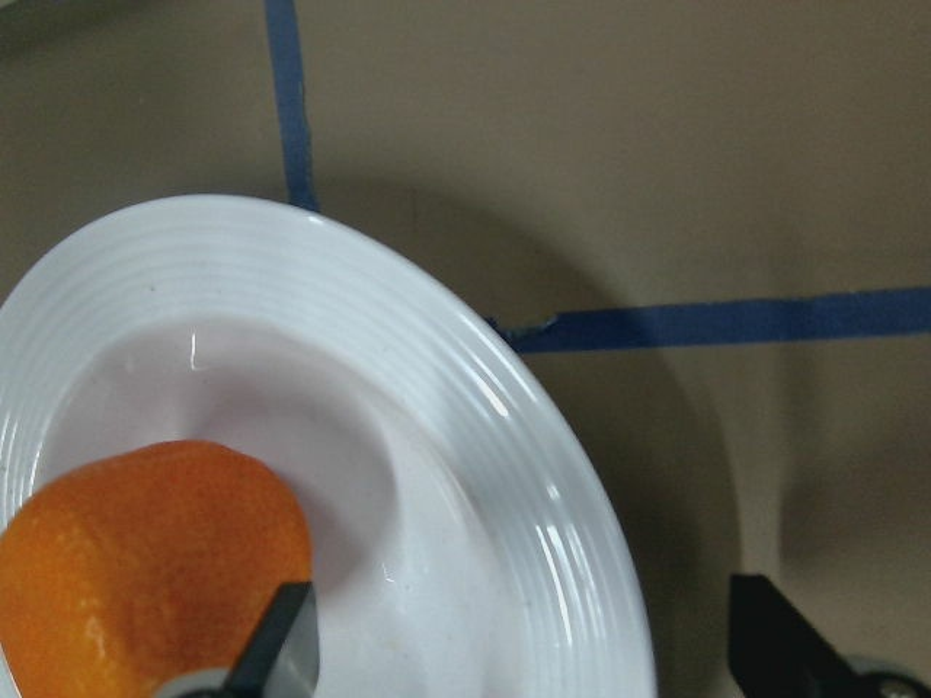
Q1. Homework: given the wrist camera view, must the robot's hand move up or down to point directly at the orange? Reply in plain English.
A1. The answer is up.

Q2. Homework: given the wrist camera view, must the robot's hand move up or down to point directly at the white round plate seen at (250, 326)? Reply in plain English.
A2. The answer is up.

Q3. hmm, the white round plate... left of my hand or right? Reply in plain English.
A3. The white round plate? left.

Q4. If you want to line up with the orange, is it a left or a right move? Reply in plain English.
A4. It's left for the orange.

Q5. From the tips of the fingers, how far forward along the approach axis is the white round plate? Reply in plain English.
A5. 0.8 in.

